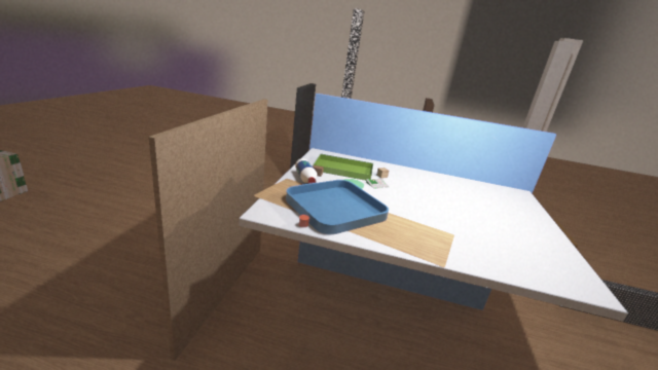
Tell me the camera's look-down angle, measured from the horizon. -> Roughly 24 degrees.
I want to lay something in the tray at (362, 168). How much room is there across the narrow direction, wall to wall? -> Roughly 15.4cm.
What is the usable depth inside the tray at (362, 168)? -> Roughly 2.7cm.
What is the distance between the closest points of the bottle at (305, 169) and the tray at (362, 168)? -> Roughly 2.7cm.
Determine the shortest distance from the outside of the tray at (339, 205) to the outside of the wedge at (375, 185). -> Roughly 10.0cm.
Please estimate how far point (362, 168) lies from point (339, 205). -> Roughly 41.0cm.
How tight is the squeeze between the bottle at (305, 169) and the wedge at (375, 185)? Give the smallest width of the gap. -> Roughly 21.3cm.
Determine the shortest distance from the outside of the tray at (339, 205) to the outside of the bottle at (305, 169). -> Roughly 1.5cm.
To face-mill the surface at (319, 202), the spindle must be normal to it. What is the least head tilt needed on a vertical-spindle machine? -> Roughly 0 degrees.
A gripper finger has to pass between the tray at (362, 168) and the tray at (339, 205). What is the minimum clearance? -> Roughly 11.3cm.
